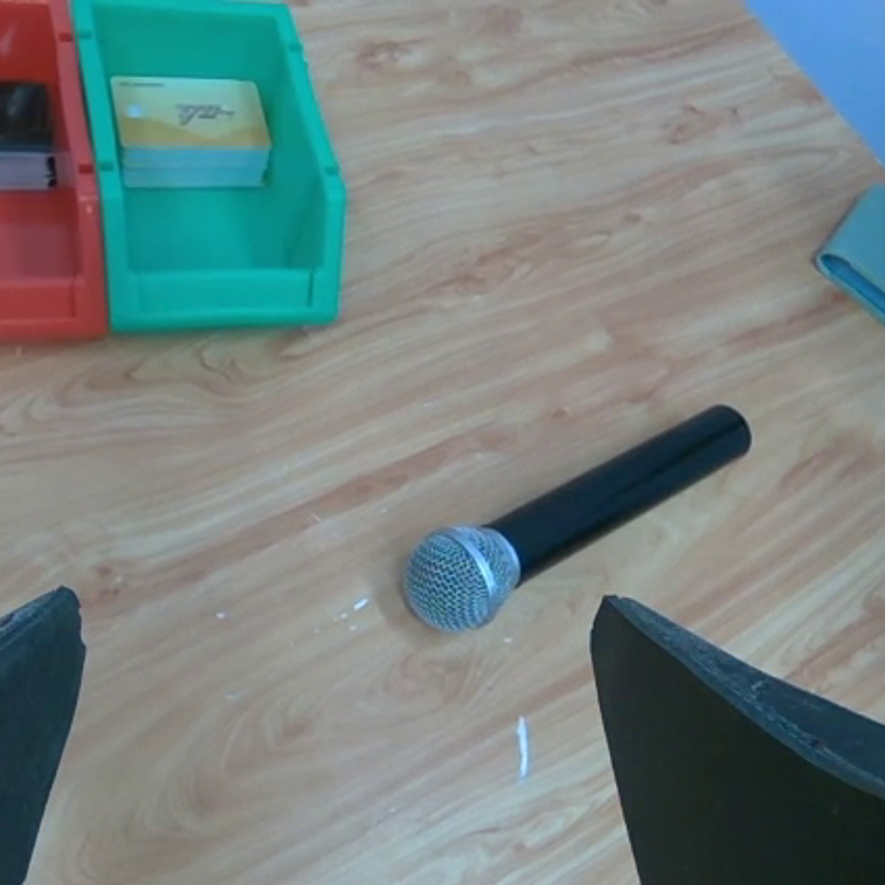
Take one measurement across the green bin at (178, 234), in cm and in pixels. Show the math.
Real span ≈ 12.0 cm
Edge pixels: (98, 174), (330, 146)
Apparent span = √((330 − 98)² + (174 − 146)²) = 234 px
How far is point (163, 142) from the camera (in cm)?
50.2
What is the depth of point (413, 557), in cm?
43.7
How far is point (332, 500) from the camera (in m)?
0.47
